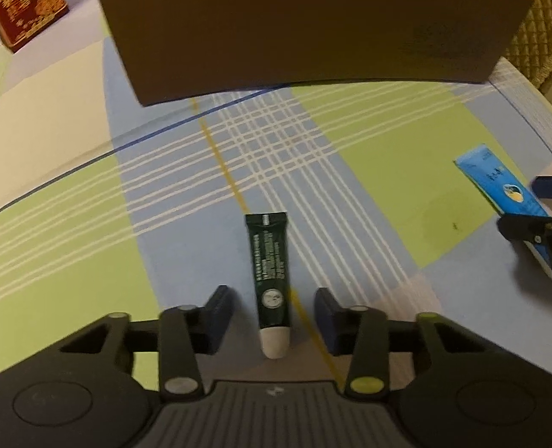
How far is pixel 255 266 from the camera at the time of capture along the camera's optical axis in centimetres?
15.3

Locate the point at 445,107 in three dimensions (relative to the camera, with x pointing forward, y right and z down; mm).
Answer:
(225, 141, -97)

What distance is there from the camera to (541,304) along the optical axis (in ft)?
0.517

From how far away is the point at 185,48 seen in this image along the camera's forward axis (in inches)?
6.65

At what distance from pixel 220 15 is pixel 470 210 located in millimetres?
200

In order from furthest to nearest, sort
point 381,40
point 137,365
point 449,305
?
point 381,40, point 449,305, point 137,365

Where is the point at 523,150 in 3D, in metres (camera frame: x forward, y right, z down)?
(0.213, 0.219, -0.065)

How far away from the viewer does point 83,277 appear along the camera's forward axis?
15.9cm

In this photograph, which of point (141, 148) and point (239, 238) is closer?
point (239, 238)

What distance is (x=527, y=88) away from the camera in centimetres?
25.4

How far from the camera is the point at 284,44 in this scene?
7.16 inches

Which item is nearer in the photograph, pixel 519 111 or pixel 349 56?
pixel 349 56

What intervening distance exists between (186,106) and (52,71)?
0.582ft

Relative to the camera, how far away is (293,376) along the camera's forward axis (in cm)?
14.4

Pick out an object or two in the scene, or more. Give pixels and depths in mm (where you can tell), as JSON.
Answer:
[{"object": "brown cardboard box", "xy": [307, 18], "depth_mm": 164}, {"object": "dark green tube", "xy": [271, 273], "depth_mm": 150}, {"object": "blue tube", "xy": [495, 182], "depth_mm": 194}, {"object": "red gift box", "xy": [18, 0]}, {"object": "counter", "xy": [64, 167], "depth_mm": 189}]

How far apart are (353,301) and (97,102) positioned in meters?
0.237

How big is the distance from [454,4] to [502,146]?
12.4cm

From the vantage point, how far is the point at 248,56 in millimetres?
186
